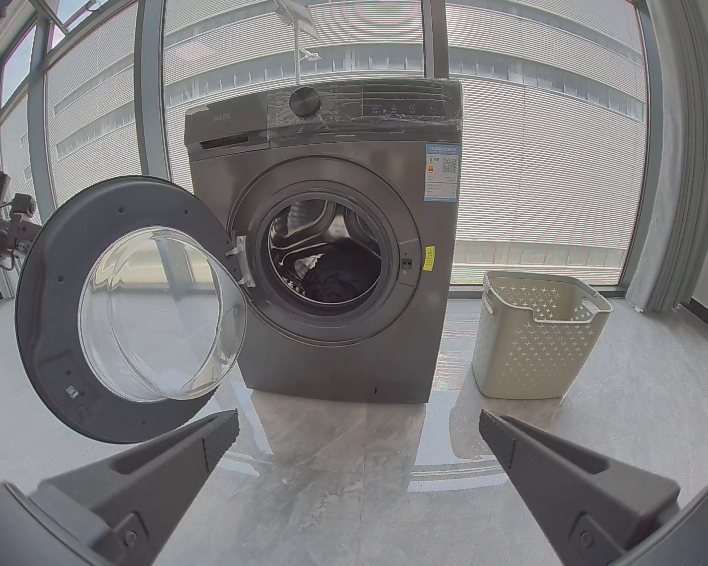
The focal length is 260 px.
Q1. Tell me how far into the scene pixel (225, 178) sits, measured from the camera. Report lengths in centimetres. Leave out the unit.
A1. 50.4

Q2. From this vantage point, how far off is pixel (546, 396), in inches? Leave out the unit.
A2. 26.8

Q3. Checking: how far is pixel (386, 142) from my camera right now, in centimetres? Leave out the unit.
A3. 44.4

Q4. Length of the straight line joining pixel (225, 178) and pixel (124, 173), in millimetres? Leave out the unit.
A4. 1457

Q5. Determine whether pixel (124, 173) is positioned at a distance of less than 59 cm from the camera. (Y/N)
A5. N

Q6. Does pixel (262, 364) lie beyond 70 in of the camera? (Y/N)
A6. N

